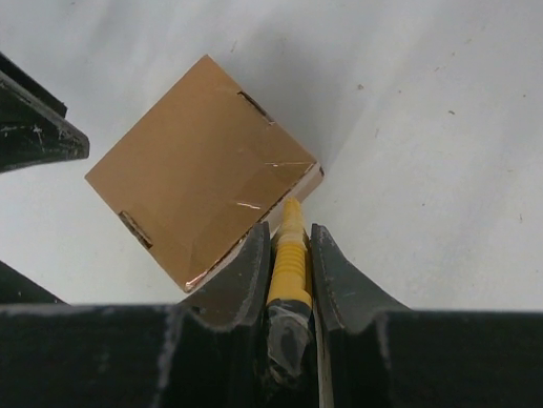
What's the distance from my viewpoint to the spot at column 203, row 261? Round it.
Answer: Around 25 centimetres.
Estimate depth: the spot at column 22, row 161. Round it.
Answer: Somewhere near 22 centimetres.
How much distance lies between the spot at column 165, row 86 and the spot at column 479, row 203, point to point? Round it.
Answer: It comes to 25 centimetres.
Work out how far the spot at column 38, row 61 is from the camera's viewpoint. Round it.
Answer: 36 centimetres or so.
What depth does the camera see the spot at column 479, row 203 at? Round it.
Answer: The camera is 27 centimetres from the spot at column 479, row 203.
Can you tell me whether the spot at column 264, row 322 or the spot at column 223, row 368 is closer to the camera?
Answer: the spot at column 223, row 368
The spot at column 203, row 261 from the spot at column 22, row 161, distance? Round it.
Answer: ~11 centimetres
